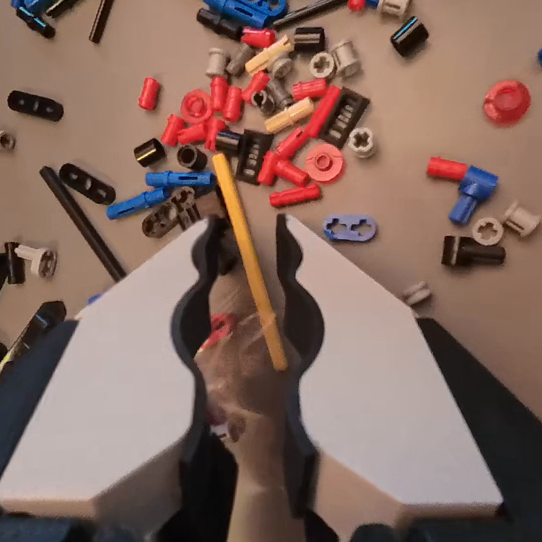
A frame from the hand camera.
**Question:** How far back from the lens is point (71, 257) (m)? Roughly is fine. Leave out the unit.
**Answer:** 0.18

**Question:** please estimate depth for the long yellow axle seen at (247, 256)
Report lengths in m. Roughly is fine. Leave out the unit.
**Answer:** 0.15

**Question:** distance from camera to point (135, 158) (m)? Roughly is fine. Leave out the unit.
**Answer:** 0.17

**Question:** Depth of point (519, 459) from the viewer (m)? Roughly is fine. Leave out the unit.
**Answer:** 0.07

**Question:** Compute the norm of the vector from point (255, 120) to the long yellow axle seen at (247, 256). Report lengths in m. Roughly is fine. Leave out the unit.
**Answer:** 0.04

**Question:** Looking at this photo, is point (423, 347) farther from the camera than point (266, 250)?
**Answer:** No

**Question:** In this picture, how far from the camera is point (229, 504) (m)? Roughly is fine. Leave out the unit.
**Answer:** 0.16

